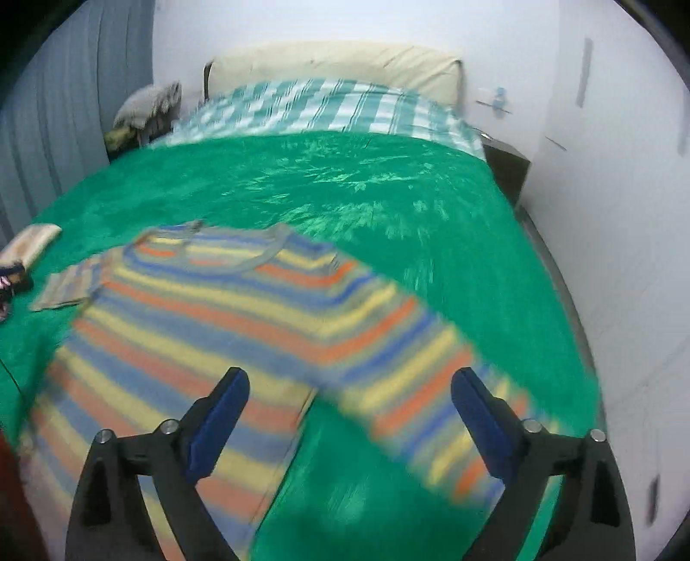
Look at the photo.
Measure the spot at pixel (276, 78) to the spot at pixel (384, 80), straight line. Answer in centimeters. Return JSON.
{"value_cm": 66.2}
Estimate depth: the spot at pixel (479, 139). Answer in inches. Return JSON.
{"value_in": 40.8}
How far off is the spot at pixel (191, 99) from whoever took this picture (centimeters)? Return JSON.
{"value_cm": 152.8}
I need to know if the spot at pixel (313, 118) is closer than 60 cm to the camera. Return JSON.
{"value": false}
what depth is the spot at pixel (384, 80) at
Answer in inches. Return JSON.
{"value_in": 44.0}
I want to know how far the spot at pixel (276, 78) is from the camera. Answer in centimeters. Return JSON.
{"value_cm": 118.5}
